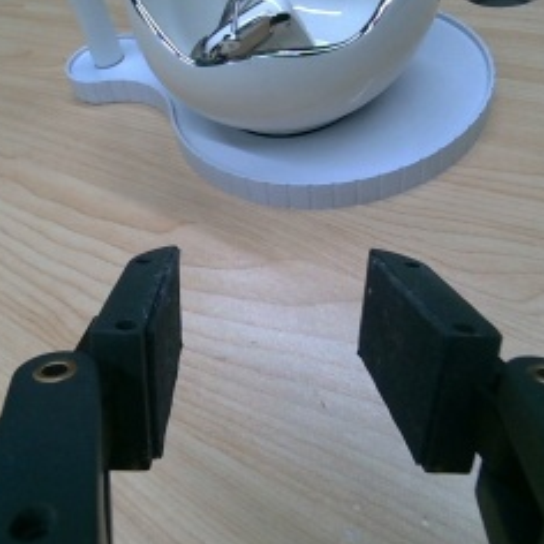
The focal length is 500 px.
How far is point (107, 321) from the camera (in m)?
0.077
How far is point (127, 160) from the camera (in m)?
0.280
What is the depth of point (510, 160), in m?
0.227
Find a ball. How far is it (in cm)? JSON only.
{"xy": [286, 65], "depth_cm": 18.5}
